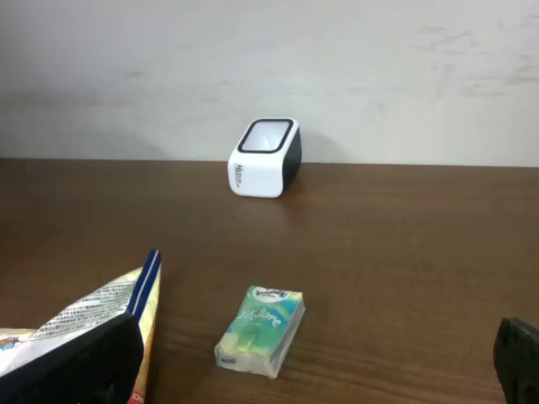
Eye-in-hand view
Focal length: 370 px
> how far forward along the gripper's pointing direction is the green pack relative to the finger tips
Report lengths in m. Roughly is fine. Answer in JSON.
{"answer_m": 0.13}
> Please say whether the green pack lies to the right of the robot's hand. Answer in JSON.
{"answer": false}
